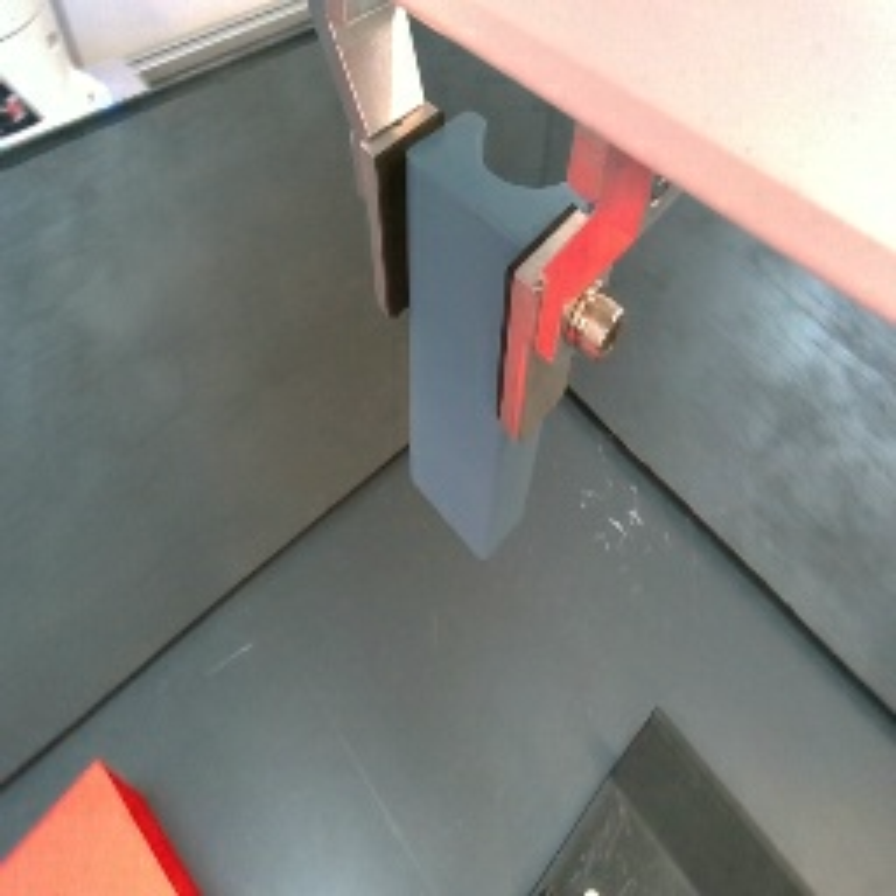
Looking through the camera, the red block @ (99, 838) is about 24 centimetres away.
